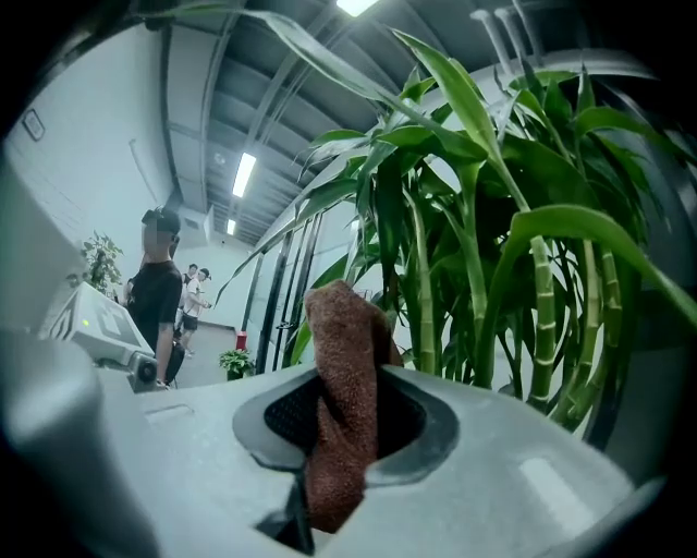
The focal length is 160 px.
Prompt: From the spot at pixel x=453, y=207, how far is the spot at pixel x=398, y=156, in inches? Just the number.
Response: 3.3

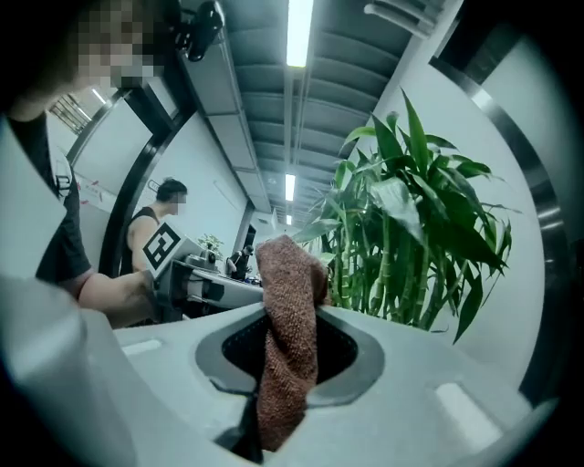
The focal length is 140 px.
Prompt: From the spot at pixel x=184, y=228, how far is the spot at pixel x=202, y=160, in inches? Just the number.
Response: 50.3

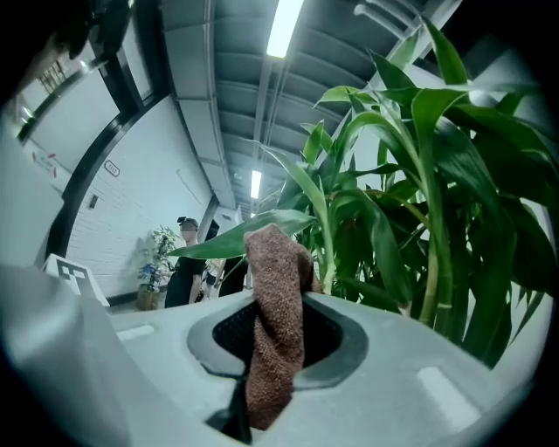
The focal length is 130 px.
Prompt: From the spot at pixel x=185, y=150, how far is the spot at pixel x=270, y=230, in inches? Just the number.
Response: 128.2

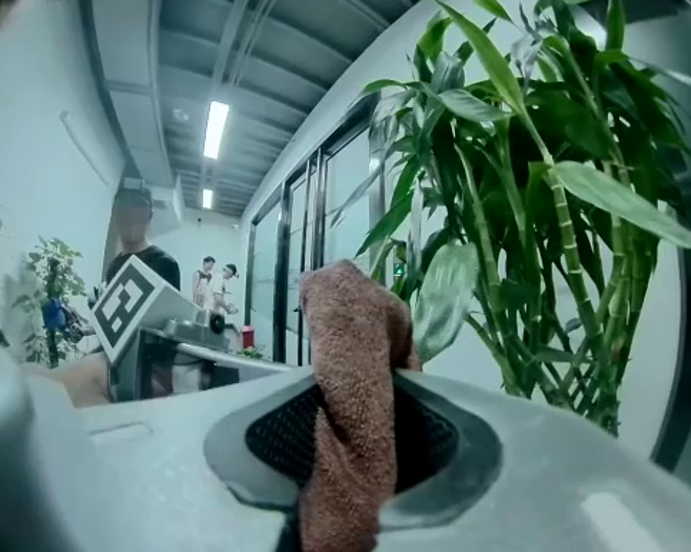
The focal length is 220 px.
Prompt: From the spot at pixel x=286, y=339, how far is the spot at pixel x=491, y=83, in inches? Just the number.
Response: 96.8

